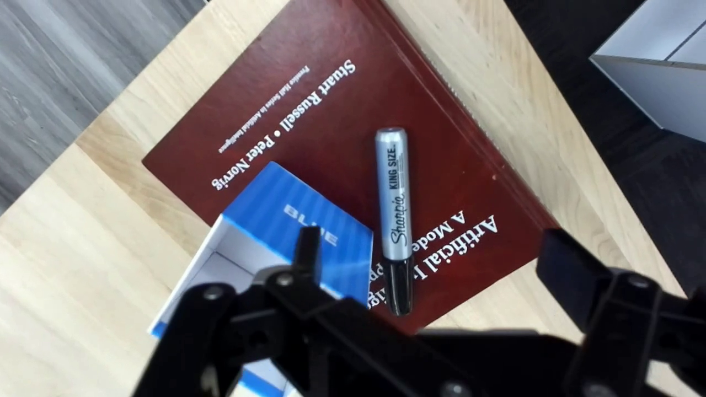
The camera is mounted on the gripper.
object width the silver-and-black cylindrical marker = 2.0 centimeters
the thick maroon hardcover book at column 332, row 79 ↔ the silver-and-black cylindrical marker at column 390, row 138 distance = 5.5 centimeters
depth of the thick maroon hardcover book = 26.0 centimeters
